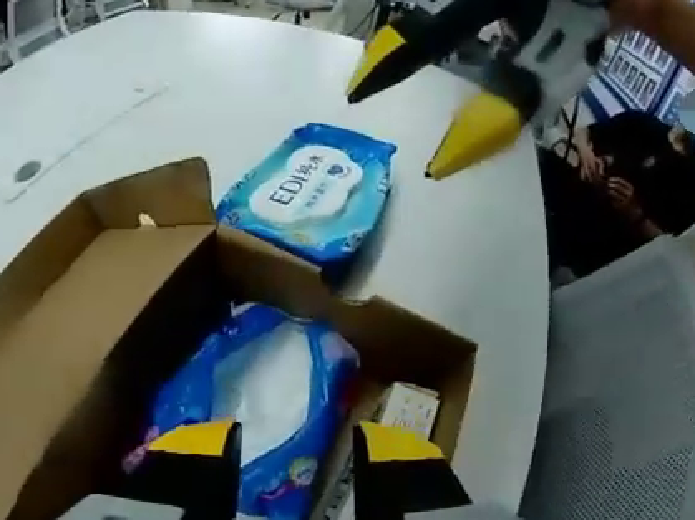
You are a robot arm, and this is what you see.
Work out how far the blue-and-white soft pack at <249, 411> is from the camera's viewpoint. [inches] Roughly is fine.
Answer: 6 inches.
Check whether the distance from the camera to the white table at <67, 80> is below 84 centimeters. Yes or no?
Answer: Yes.
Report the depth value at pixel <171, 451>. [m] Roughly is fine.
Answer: 0.08 meters.
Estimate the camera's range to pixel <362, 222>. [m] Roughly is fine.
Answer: 0.27 meters.
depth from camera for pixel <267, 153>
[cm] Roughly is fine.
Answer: 36 centimeters.
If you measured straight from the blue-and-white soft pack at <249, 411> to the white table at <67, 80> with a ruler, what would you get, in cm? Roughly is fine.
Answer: 67 centimeters.
